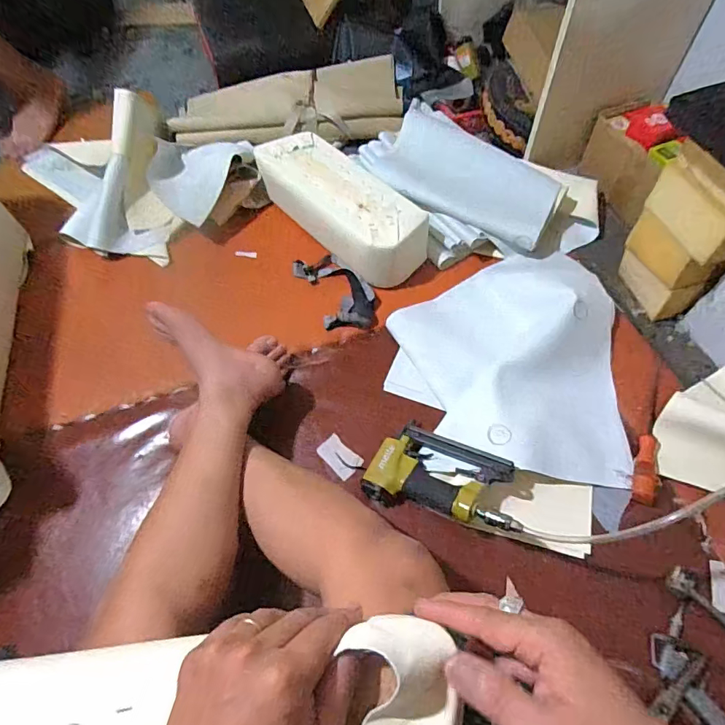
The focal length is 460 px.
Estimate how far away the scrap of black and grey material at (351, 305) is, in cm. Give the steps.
Edge pixels: (324, 255), (367, 329)
Real span ~ 17.0 cm
Apparent span = sqrt((367 - 324)**2 + (329 - 255)**2) = 86 px
Distance from the camera = focal length * real span / apparent span = 460 * 17.0 / 86 = 90.9 cm
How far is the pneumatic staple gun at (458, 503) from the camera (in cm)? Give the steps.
Edge pixels: (363, 492), (522, 526)
Real span ~ 24.5 cm
Apparent span = sqrt((522 - 363)**2 + (526 - 492)**2) = 163 px
Distance from the camera = focal length * real span / apparent span = 460 * 24.5 / 163 = 69.1 cm
